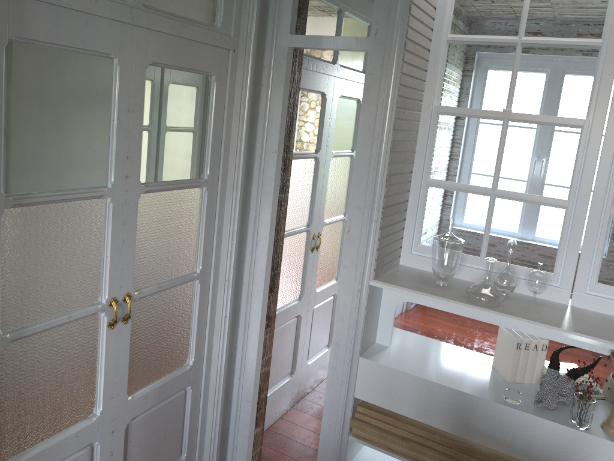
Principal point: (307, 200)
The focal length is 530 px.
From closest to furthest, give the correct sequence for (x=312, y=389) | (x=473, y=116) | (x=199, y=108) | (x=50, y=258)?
(x=50, y=258) → (x=199, y=108) → (x=473, y=116) → (x=312, y=389)

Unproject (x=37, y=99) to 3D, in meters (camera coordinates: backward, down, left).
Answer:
(-1.53, -0.29, 0.78)

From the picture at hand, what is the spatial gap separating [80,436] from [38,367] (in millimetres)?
355

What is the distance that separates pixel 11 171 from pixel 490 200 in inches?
71.3

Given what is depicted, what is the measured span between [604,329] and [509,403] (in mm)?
445

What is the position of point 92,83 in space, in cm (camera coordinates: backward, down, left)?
(-168, -37, 68)

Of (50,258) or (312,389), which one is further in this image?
(312,389)

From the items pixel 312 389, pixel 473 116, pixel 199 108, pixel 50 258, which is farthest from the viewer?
pixel 312 389

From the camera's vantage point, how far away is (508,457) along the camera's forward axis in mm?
2078

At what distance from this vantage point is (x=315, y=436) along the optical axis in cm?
312

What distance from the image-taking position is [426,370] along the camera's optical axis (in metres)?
2.23

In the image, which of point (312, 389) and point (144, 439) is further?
point (312, 389)

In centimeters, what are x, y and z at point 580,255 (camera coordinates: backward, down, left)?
(-214, 22, -110)

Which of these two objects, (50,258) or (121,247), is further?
(121,247)

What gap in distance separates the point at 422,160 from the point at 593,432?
124cm

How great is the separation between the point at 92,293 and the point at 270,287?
3.25 ft

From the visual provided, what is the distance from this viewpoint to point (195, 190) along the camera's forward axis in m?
2.22

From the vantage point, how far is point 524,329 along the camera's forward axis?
2132 mm

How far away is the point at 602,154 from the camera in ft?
6.78

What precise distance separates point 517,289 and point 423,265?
1.36 feet

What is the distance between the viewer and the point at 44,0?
4.81 feet

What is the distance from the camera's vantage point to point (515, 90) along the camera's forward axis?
2220mm

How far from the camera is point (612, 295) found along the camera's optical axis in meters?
2.10
